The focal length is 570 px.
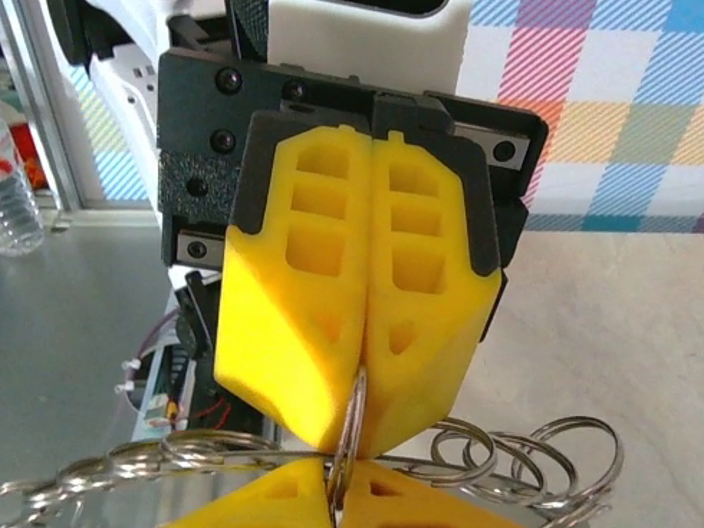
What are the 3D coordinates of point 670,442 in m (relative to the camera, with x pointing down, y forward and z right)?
(0.169, 0.538, 0.301)

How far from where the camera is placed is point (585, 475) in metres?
0.504

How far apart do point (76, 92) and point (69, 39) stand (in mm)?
288

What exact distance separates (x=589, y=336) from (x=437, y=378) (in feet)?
1.978

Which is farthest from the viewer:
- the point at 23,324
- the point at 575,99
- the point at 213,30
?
the point at 575,99

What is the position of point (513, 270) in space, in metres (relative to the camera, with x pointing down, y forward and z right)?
(0.009, 0.720, 0.203)

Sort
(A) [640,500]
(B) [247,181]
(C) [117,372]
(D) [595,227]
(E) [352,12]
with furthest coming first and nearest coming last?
1. (D) [595,227]
2. (C) [117,372]
3. (A) [640,500]
4. (E) [352,12]
5. (B) [247,181]

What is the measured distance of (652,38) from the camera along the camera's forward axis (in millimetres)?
685

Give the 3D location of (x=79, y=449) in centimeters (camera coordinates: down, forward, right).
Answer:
(16.7, 48.8, -24.4)

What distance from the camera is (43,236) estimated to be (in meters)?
0.703

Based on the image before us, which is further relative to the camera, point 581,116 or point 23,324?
point 581,116

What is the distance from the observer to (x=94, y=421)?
511mm

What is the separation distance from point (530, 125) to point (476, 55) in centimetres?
57.6

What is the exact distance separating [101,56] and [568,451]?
52.2 centimetres

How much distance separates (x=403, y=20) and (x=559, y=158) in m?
0.706

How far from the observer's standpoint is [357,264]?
0.097 meters

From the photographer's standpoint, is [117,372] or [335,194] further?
[117,372]

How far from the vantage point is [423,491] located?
7.8 centimetres

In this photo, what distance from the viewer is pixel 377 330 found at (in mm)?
90

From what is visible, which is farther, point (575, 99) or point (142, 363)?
point (575, 99)

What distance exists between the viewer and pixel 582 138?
76.6cm

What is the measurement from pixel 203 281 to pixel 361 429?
36.7 cm

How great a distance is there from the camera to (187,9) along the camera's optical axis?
1.050ft
